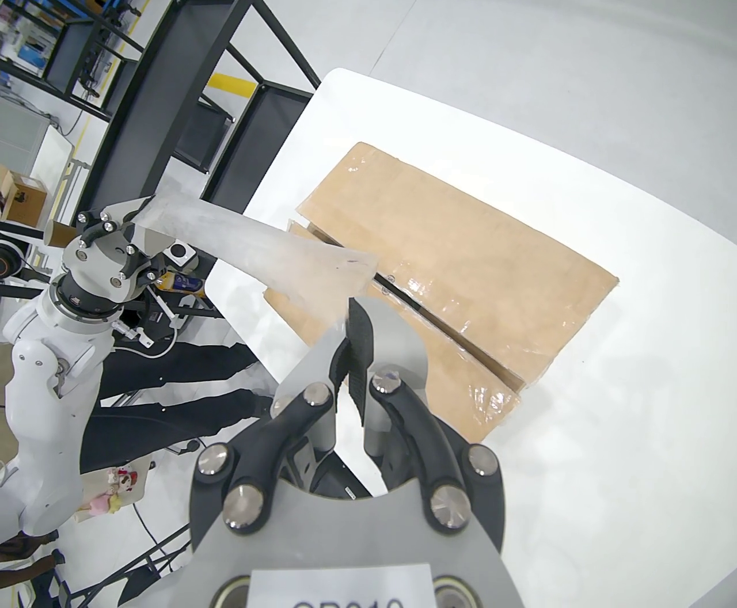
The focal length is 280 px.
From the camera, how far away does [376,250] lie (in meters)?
0.291

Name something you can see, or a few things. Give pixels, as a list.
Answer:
- tape [321, 272]

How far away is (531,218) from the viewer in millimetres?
391

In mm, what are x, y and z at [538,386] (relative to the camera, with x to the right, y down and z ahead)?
(246, 115, 370)

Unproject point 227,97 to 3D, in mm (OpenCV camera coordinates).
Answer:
(-791, -1242, 1590)

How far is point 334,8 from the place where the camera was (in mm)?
1408

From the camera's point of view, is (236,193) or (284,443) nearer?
(284,443)

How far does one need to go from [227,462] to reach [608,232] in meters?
0.480

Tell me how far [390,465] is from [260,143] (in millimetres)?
1126

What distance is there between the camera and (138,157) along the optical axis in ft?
2.062

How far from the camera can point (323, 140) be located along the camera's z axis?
579 millimetres

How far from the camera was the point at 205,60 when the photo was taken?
55.2 centimetres

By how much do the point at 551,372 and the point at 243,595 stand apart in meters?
0.429

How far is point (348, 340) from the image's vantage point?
0.108 meters

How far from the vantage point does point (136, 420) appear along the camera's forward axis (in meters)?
0.695

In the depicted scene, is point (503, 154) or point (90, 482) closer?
point (503, 154)

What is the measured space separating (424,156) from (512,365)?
0.402 metres

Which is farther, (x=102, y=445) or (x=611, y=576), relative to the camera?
(x=102, y=445)
